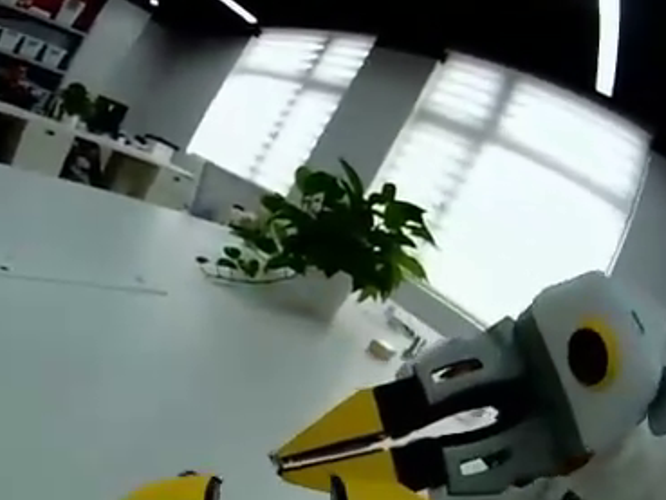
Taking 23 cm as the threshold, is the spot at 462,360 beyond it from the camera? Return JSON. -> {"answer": false}
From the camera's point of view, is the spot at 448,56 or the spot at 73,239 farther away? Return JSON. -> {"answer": "spot at 448,56"}
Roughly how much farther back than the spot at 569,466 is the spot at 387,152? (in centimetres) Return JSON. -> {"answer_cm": 271.9}
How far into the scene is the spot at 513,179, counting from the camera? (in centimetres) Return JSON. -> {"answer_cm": 242.5}
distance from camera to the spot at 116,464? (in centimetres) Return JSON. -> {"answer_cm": 20.4}
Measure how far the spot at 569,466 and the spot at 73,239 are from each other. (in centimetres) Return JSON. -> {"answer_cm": 67.8}
